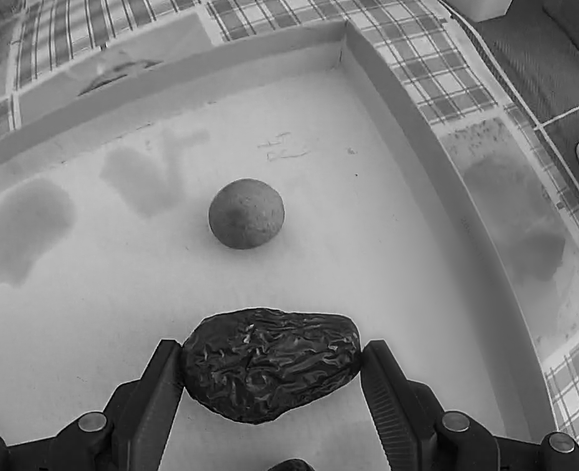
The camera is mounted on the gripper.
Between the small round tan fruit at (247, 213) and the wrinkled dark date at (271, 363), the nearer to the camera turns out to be the wrinkled dark date.
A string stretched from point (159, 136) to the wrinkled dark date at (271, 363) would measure 11cm.
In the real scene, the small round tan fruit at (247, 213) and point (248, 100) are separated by 7cm, point to point.
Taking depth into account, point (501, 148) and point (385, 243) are 8cm apart.
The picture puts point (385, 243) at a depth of 15cm.
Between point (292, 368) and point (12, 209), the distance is 15cm.
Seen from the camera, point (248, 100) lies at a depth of 17cm.
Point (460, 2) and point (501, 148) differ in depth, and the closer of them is point (501, 148).
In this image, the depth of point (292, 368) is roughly 10cm.
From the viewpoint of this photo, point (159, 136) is 16cm away.
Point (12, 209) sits 15cm from the camera.
